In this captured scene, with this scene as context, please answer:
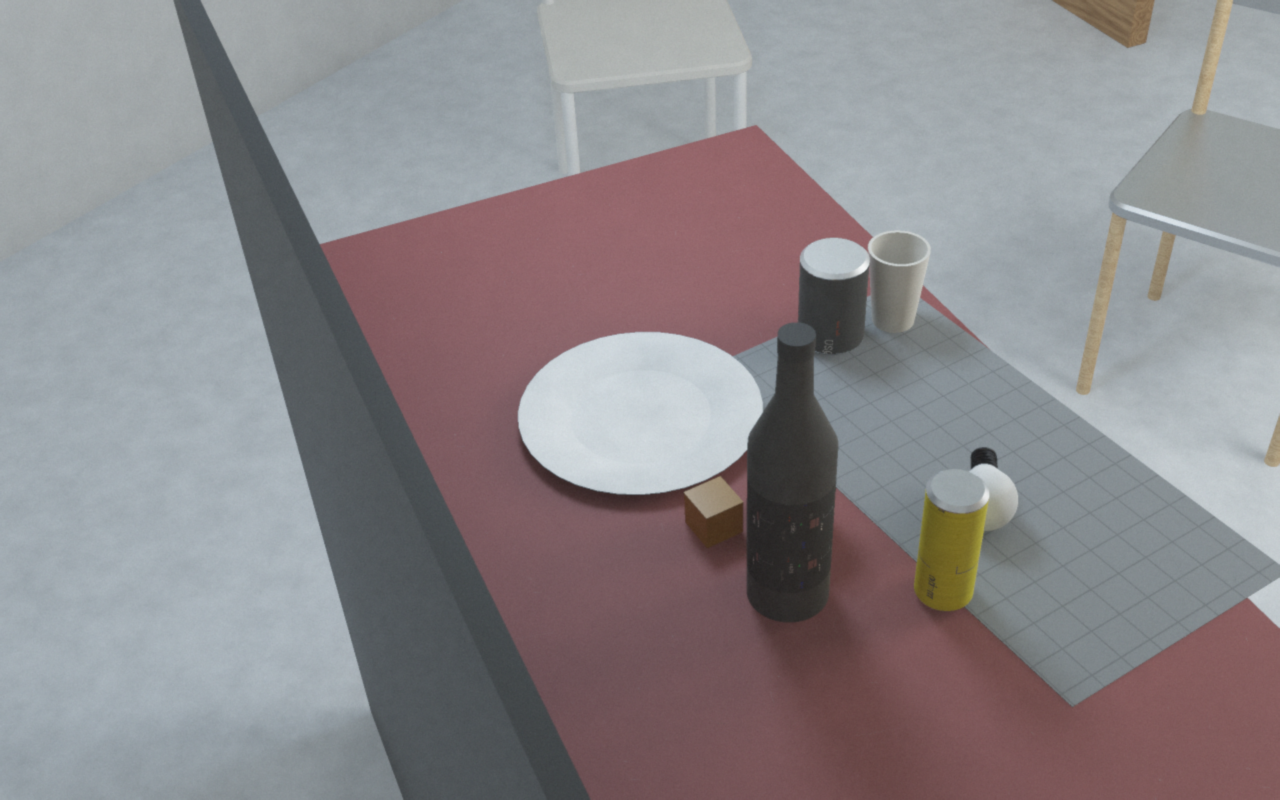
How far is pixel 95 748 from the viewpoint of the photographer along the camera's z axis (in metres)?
2.321

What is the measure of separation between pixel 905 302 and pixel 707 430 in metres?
0.273

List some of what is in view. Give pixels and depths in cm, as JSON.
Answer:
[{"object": "bottle", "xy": [791, 489], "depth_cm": 116.3}, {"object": "cup", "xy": [896, 278], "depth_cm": 152.1}]

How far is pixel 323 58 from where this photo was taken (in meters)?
4.017

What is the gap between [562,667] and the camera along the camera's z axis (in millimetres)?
1246

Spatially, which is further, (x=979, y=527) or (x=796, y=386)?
(x=979, y=527)

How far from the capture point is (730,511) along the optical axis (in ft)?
4.368

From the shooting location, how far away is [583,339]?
5.239 ft

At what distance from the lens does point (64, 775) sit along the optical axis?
2.284 metres

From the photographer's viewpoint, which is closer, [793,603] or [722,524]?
[793,603]

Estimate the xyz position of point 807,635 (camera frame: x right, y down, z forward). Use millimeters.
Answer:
(150, 210, 1260)

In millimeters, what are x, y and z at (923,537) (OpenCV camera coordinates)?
(248, 120, 1233)

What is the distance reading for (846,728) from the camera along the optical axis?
46.59 inches

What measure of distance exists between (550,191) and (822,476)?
79.6 cm

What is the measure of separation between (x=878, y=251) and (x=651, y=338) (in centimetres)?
26.9

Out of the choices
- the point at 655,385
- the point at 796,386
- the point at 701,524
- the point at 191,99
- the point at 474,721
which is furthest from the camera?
the point at 191,99

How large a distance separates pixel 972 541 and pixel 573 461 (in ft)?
1.370

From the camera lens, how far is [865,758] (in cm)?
116.0
